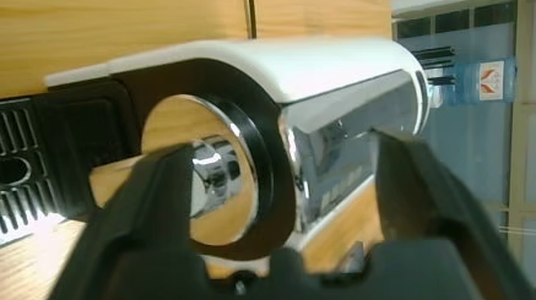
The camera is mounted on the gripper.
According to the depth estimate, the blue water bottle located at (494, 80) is 2.214 m from the camera.
